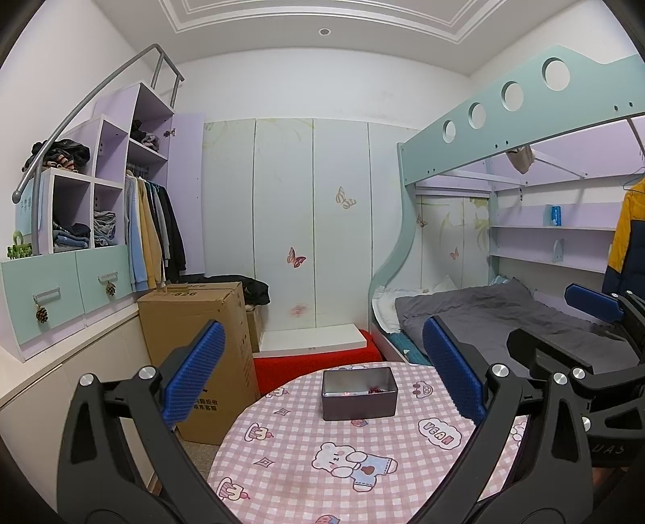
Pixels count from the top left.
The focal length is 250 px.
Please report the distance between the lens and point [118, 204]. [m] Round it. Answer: 0.9
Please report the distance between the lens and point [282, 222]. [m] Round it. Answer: 1.6
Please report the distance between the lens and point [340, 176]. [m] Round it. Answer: 1.6
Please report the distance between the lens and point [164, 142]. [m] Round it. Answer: 1.3
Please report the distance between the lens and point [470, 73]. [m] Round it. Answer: 1.7
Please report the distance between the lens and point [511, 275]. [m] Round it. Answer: 1.6
